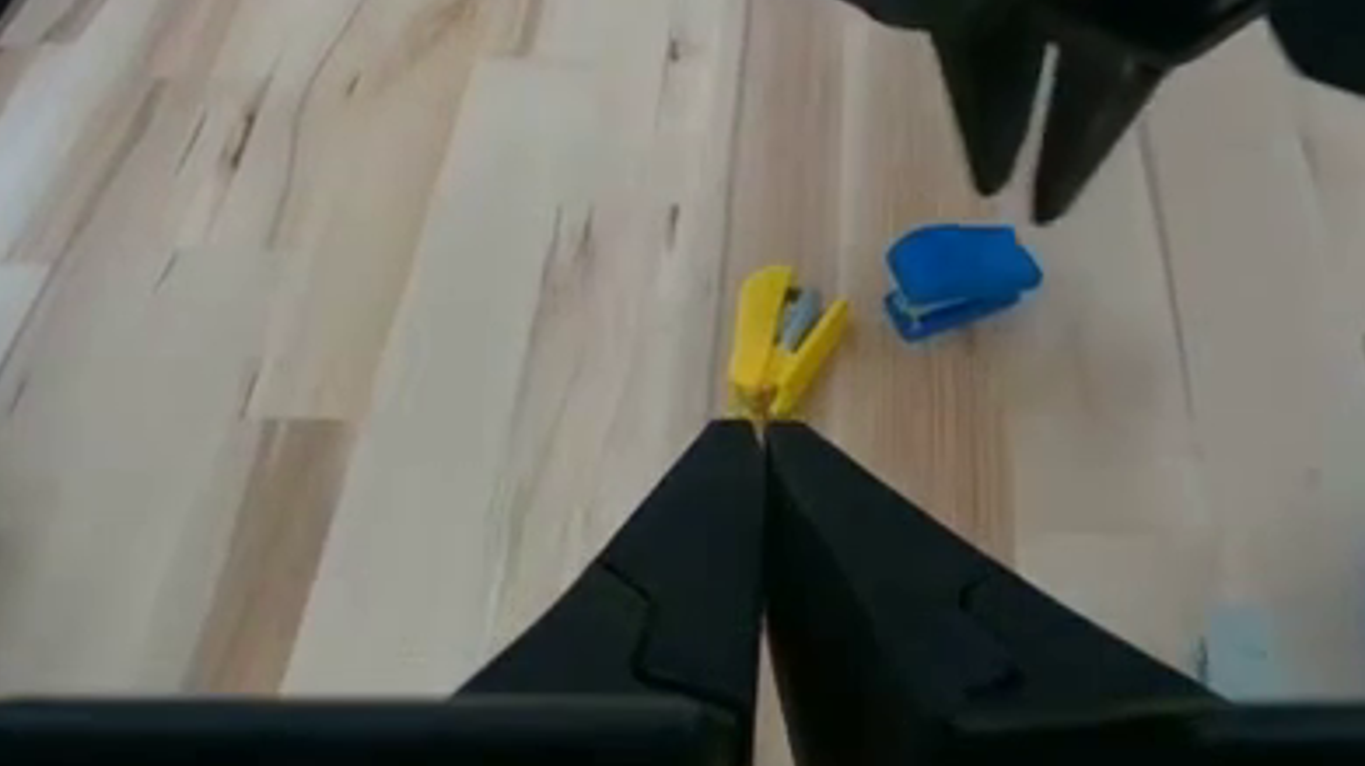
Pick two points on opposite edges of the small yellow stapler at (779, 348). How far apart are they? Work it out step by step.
True size ≈ 2.4 cm
Opposite edges: (738, 327), (819, 368)
Size in the image = √((819 − 738)² + (368 − 327)²) = 91 px
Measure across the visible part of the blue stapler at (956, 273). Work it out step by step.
True size ≈ 2.7 cm
Opposite edges: (937, 225), (975, 319)
Size in the image = √((975 − 937)² + (319 − 225)²) = 101 px
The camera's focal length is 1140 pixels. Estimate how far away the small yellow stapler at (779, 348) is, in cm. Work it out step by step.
Distance from the camera = focal length × true size / size in the image = 1140 × 2.4 / 91 = 30.1 cm
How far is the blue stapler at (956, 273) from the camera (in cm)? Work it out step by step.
Distance from the camera = focal length × true size / size in the image = 1140 × 2.7 / 101 = 30.5 cm
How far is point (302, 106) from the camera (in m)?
0.413
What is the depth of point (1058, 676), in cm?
6.0
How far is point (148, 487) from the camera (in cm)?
32.1
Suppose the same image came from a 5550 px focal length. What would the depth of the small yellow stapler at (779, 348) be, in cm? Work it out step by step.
Distance from the camera = focal length × true size / size in the image = 5550 × 2.4 / 91 = 146.4 cm
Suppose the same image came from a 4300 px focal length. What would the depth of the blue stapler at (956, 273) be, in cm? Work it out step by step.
Distance from the camera = focal length × true size / size in the image = 4300 × 2.7 / 101 = 115.0 cm
